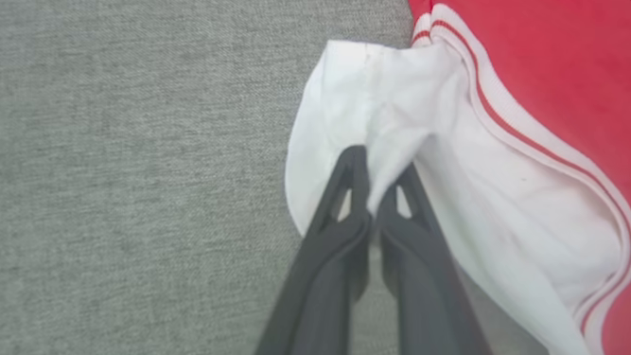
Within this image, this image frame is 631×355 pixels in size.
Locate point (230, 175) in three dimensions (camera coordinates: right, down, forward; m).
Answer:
(-0.028, -0.001, 0.162)

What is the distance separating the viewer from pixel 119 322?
0.507 ft

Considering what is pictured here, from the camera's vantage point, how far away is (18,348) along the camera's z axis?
15.3 centimetres

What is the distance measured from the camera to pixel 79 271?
157mm

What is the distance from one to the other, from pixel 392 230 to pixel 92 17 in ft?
0.480

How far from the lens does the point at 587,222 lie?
15.7 centimetres

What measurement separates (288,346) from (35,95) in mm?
143

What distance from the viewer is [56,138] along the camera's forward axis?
163mm

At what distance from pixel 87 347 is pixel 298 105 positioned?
0.097 metres

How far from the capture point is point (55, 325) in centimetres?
15.4

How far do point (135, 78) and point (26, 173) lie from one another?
44mm

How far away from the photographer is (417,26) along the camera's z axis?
169 millimetres

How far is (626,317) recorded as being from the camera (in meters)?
0.152

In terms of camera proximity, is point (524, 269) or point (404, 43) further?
point (404, 43)

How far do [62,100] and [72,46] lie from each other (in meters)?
0.020

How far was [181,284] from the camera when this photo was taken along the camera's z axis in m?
0.157

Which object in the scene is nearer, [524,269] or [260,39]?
[524,269]

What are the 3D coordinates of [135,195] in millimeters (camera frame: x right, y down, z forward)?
(-56, 5, 161)

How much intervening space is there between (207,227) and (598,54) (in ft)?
0.537

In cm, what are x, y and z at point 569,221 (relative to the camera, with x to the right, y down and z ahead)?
(9.2, 1.7, 15.8)
